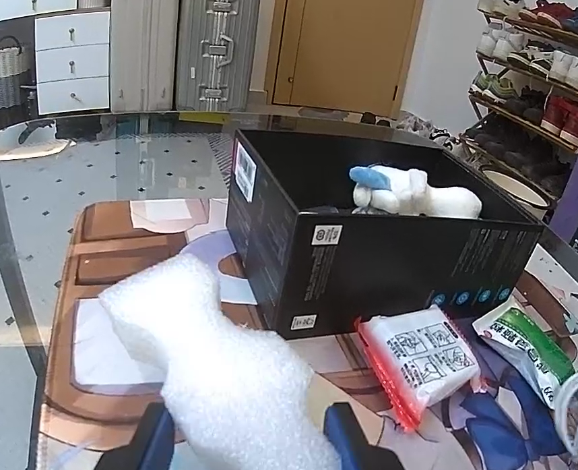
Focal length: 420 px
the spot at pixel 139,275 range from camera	130 millimeters
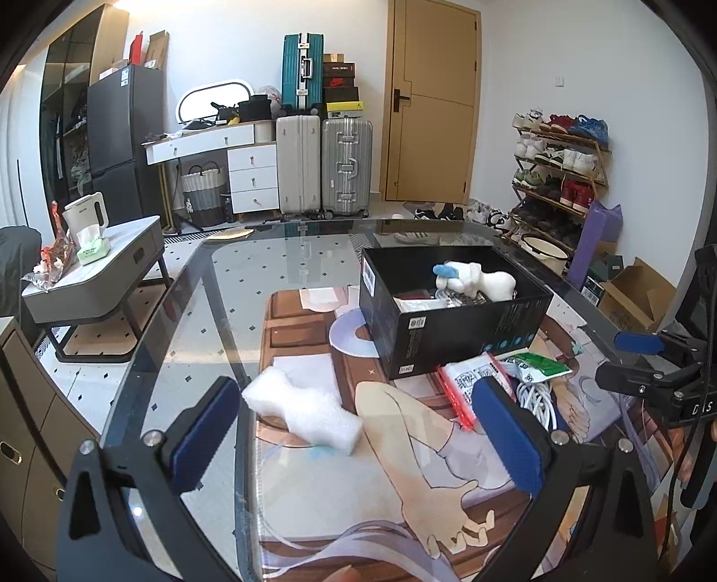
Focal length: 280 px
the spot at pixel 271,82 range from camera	1626 millimeters
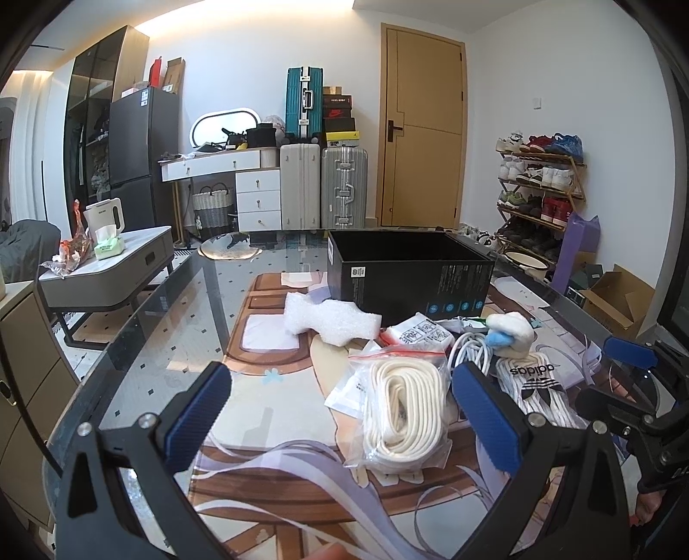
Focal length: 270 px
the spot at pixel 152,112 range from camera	1343 millimeters
